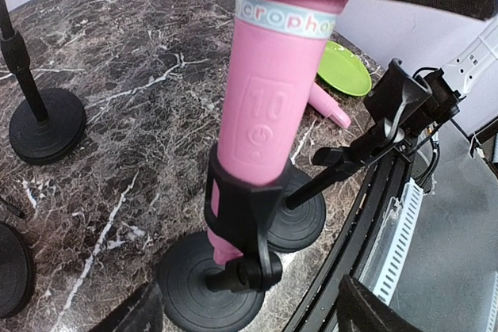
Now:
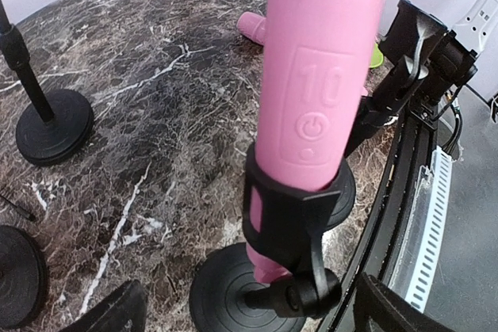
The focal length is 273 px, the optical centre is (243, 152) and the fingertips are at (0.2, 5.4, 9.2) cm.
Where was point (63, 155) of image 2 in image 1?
[55, 157]
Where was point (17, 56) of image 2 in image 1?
[17, 62]
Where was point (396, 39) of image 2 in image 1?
[381, 98]
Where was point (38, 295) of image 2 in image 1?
[26, 289]
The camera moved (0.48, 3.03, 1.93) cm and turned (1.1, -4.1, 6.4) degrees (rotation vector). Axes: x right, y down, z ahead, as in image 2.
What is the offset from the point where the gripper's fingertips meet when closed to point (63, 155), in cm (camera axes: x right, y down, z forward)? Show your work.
Same point in image 1: (55, 157)
Lens distortion: too large to triangulate
Depth ≈ 25.9 cm
Right of the camera ≈ -20.1 cm
Down from the camera ≈ 0.4 cm
Offset = (right, down, depth) - fingertips = (-20.1, 0.4, 25.9) - (0.2, 5.4, 9.2) = (-20.3, -5.0, 16.7) cm
Between the fingers? no
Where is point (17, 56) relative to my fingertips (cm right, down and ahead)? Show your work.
Same point in image 1: (17, 62)
Lens distortion: too large to triangulate
Depth ≈ 17.6 cm
Right of the camera ≈ -20.5 cm
Down from the camera ≈ -8.7 cm
Offset = (right, down, depth) - fingertips = (-20.5, -8.7, 17.6) - (0.2, 5.4, 9.2) = (-20.7, -14.1, 8.4) cm
Between the fingers? no
